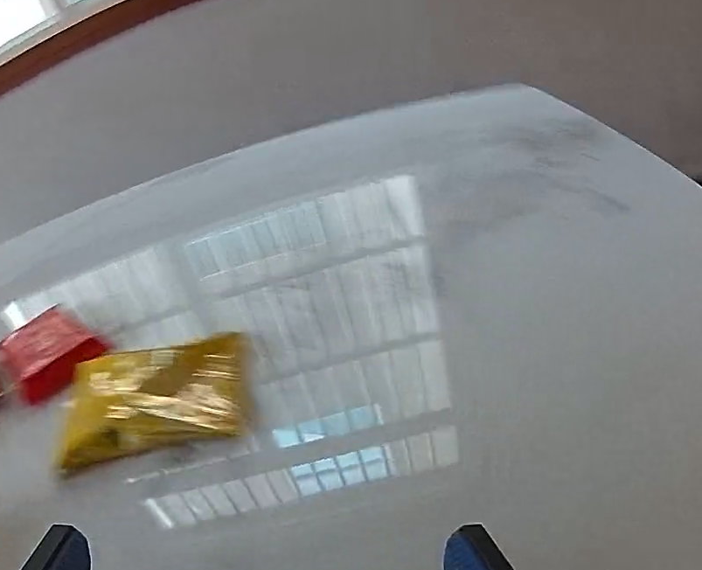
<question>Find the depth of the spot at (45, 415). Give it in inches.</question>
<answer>10.2 in.</answer>
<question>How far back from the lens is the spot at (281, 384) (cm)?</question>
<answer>23.6 cm.</answer>
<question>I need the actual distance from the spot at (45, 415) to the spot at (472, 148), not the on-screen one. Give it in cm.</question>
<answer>37.4 cm.</answer>
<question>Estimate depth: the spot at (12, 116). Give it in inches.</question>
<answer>40.7 in.</answer>
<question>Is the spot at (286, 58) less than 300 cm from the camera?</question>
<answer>Yes.</answer>
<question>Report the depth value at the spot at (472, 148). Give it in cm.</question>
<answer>43.6 cm.</answer>
